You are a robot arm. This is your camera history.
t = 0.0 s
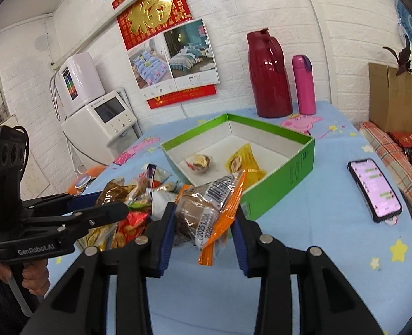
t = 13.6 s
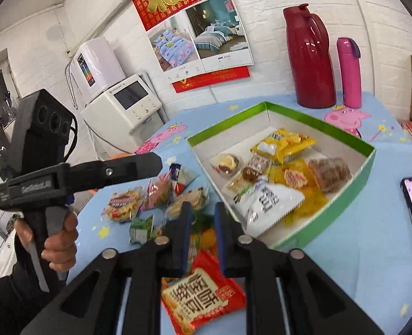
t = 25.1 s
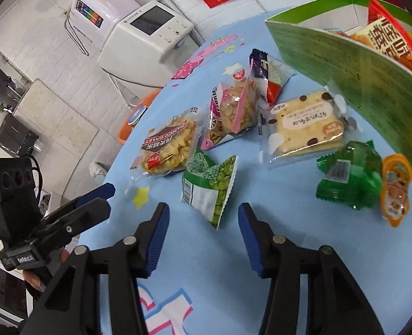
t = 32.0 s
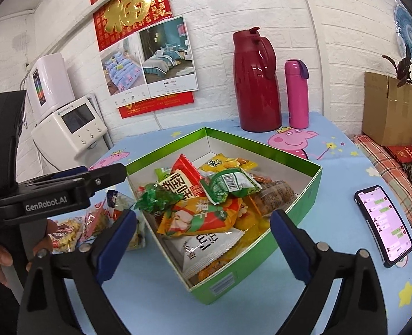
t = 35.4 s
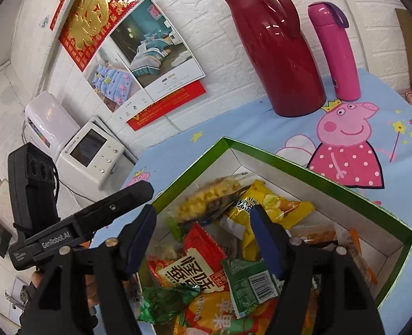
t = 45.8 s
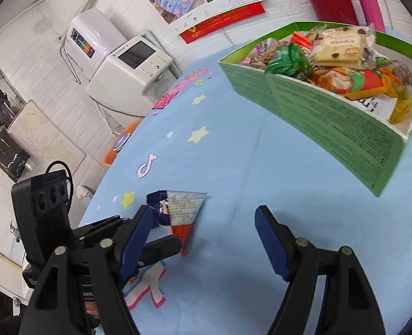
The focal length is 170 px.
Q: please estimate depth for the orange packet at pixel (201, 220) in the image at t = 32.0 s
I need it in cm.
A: I'd say 17.6 cm.
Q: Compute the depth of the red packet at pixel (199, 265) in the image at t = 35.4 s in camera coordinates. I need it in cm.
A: The depth is 14.1 cm.
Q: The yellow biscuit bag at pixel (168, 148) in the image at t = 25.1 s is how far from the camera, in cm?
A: Close to 18.5 cm.
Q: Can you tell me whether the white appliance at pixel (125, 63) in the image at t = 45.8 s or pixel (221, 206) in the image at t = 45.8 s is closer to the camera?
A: Should be pixel (221, 206) in the image at t = 45.8 s.
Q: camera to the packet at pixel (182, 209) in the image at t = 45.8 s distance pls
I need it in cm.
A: I'd say 16.3 cm.
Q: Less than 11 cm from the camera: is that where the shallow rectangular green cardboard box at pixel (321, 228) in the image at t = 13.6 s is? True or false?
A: false
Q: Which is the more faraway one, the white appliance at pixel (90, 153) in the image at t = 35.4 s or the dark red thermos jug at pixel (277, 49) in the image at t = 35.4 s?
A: I'd go with the white appliance.
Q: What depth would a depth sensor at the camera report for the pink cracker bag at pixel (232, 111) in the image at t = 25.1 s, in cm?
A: The camera is 14.0 cm from the pink cracker bag at pixel (232, 111) in the image at t = 25.1 s.
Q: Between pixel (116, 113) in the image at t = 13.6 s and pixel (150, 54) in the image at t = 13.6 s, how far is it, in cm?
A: ~31.4 cm
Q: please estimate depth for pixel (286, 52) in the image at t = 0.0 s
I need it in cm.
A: Approximately 47.6 cm.
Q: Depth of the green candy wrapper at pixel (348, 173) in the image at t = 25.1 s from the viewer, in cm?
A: Approximately 7.0 cm.
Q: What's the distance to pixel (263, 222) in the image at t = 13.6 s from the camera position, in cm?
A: I'd estimate 18.0 cm.
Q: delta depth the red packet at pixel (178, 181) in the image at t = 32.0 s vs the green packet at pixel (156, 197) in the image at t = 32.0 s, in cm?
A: Depth difference is 4.7 cm.
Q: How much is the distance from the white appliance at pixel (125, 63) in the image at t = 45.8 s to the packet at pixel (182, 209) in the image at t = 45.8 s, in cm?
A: Around 64.4 cm, point to point.
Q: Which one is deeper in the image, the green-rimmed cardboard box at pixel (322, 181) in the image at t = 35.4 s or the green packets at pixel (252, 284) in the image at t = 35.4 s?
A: The green-rimmed cardboard box is further away.
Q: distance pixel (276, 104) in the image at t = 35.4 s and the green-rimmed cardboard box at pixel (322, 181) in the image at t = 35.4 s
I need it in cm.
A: Around 25.6 cm.
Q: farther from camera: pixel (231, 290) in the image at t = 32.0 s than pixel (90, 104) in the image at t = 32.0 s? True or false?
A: false
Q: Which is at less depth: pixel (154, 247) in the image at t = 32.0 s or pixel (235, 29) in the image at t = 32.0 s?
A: Pixel (154, 247) in the image at t = 32.0 s is nearer.
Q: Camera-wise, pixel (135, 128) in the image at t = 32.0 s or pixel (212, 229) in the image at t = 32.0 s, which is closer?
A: Pixel (212, 229) in the image at t = 32.0 s is in front.
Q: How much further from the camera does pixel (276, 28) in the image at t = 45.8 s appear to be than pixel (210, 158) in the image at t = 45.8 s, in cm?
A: Looks like 17.6 cm.
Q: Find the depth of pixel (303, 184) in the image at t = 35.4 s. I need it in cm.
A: Depth: 15.8 cm.
